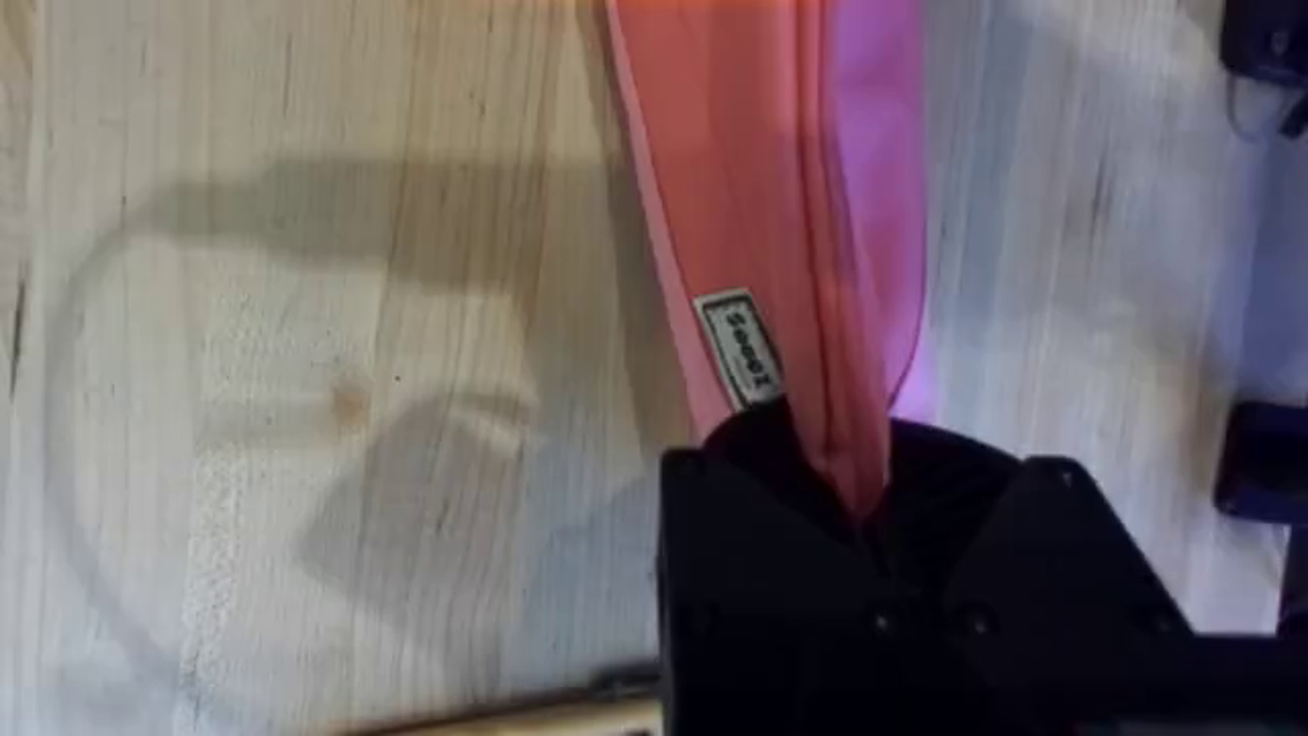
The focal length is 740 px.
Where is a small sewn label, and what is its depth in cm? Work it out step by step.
Position in the image: (728, 313)
Endpoints: (721, 293), (761, 400)
Size in pixels = sqrt((761 - 721)^2 + (400 - 293)^2) = 114 px
Physical size: about 2.8 cm
Depth = focal length * physical size / size in pixels = 740 * 2.8 / 114 = 18.2 cm
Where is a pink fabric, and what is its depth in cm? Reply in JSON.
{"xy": [769, 82], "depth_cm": 16.5}
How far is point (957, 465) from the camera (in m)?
0.163
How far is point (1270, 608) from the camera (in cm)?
30.5
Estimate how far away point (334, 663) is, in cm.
22.3
